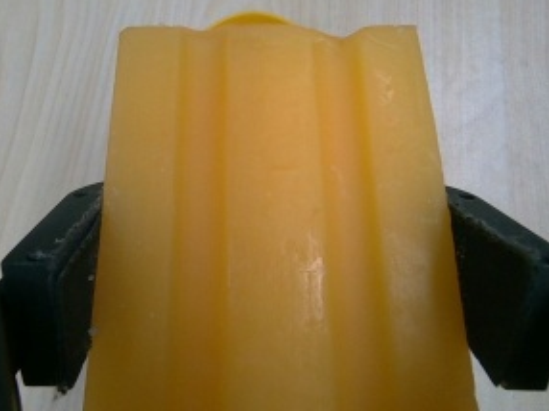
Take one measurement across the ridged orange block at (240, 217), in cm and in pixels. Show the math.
Physical size ≈ 6.6 cm
Endpoints: (104, 217), (448, 217)
Apparent size = 448 - 104 = 344 px
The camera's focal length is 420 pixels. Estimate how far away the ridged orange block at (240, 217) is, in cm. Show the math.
Distance from the camera = focal length · physical size / apparent size = 420 · 6.6 / 344 = 8.1 cm
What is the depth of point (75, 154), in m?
0.216
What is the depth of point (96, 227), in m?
0.080
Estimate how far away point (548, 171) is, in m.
0.189
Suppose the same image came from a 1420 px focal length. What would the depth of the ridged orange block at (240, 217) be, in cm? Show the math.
Distance from the camera = focal length · physical size / apparent size = 1420 · 6.6 / 344 = 27.2 cm
